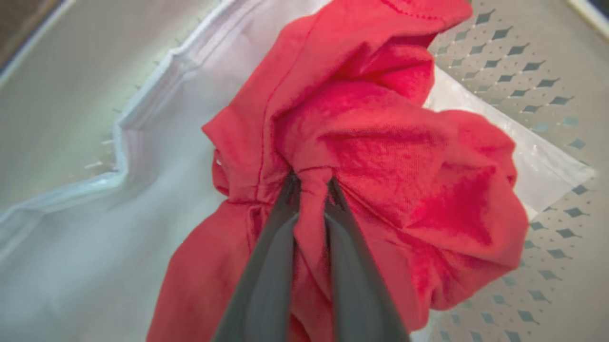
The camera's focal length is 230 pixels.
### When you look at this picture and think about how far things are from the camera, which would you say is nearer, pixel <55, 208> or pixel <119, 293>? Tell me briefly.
Pixel <55, 208> is nearer.

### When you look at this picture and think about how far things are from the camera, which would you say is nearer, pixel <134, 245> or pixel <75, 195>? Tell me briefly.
Pixel <75, 195> is nearer.

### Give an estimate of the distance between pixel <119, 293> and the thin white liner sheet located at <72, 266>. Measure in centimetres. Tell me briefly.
Estimated: 3.1 centimeters.

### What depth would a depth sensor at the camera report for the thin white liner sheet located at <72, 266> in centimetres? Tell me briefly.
The thin white liner sheet located at <72, 266> sits about 10.6 centimeters away.

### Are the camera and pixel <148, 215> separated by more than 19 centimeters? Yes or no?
no

